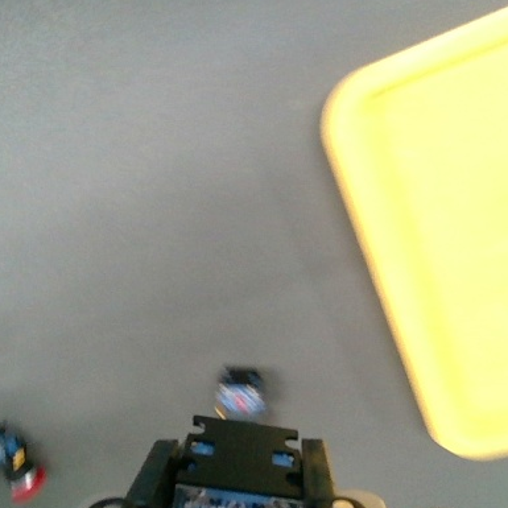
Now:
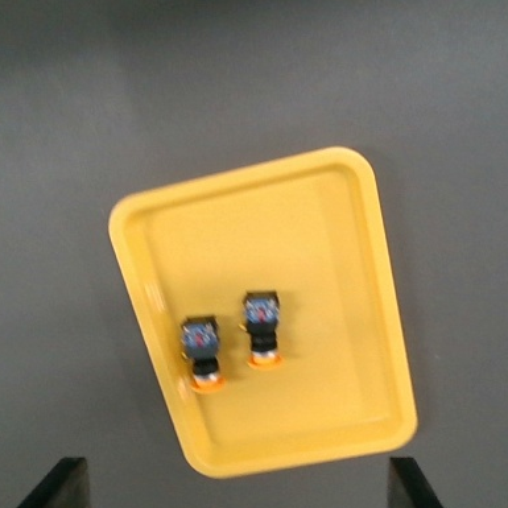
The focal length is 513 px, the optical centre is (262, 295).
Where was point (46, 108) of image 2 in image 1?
out of view
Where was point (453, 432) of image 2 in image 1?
out of view
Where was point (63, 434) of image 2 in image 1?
[256, 421]
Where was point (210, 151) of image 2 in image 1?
out of view
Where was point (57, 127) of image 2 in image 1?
out of view
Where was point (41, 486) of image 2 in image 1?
on the gripper
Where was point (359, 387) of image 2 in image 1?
out of view
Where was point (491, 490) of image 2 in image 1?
out of view
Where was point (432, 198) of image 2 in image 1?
out of view
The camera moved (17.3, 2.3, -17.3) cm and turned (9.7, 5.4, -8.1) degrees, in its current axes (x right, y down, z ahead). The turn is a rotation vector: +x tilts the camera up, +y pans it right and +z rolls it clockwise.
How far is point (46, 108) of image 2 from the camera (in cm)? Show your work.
In image 1: out of view, so can't triangulate
Depth by eye ≈ 50.4 cm
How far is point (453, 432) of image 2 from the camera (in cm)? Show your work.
In image 1: out of view, so can't triangulate
Depth by eye ≈ 58.6 cm
